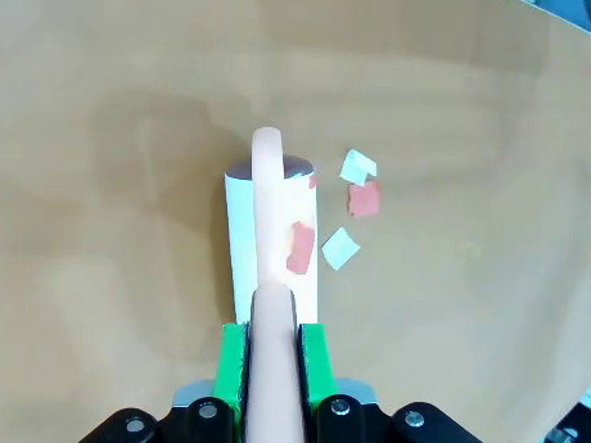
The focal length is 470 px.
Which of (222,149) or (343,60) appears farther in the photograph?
(343,60)

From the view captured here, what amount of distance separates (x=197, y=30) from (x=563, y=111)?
0.401 metres

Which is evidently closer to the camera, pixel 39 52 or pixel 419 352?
pixel 39 52

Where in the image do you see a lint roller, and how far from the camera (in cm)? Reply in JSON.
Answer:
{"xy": [270, 235], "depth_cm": 17.4}

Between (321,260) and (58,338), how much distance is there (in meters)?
0.154

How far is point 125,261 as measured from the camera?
0.690 ft

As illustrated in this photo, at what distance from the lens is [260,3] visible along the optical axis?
0.738ft

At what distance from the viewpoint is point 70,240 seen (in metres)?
0.194

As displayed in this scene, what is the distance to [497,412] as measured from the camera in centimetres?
47.0

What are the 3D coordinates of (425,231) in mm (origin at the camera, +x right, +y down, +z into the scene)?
(94, 7, 326)

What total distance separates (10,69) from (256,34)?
0.122 meters

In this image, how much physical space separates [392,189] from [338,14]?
4.56 inches

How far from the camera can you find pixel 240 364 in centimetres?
13.0

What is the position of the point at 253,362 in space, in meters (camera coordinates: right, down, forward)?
(-0.012, 0.042, 0.135)

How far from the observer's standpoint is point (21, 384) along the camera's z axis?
0.617ft

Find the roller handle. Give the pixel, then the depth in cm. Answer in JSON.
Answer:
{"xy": [276, 428], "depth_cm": 11.1}

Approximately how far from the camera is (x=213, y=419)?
10.4 centimetres

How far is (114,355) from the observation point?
214 mm

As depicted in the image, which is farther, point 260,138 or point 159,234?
point 159,234
